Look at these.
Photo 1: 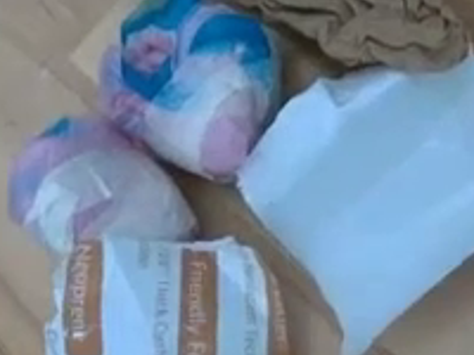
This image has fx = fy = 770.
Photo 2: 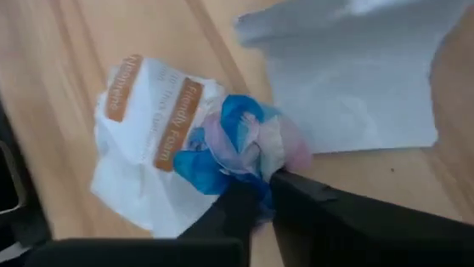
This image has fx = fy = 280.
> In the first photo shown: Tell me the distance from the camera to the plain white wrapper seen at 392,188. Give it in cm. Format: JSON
{"estimate_cm": 21.3}
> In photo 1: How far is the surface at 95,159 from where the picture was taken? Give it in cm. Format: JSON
{"estimate_cm": 22.1}
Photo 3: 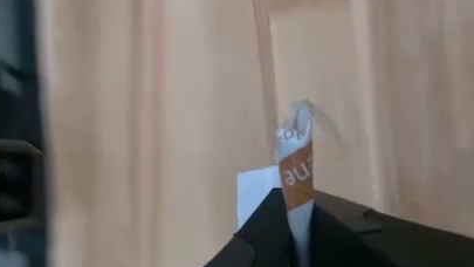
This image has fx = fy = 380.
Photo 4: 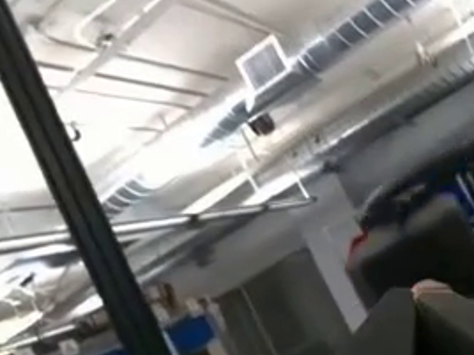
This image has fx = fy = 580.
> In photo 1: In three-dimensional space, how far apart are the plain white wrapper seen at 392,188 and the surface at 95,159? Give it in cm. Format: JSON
{"estimate_cm": 8.1}
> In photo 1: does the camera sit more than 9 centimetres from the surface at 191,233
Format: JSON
{"estimate": true}
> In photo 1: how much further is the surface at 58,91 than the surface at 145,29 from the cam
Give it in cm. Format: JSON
{"estimate_cm": 4.3}
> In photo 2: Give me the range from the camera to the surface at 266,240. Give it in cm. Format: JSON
{"estimate_cm": 12.5}
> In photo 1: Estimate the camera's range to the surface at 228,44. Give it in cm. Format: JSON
{"estimate_cm": 21.8}
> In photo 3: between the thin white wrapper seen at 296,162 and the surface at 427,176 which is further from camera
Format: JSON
{"estimate": "surface at 427,176"}
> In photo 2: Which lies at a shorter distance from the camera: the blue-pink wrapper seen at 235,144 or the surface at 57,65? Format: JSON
{"estimate": "blue-pink wrapper seen at 235,144"}
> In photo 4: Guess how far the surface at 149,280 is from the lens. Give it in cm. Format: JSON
{"estimate_cm": 532.9}
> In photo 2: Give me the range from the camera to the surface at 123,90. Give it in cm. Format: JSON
{"estimate_cm": 12.0}
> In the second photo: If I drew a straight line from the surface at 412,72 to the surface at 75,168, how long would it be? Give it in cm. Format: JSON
{"estimate_cm": 17.2}
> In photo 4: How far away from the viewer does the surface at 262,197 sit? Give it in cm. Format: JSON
{"estimate_cm": 536.7}
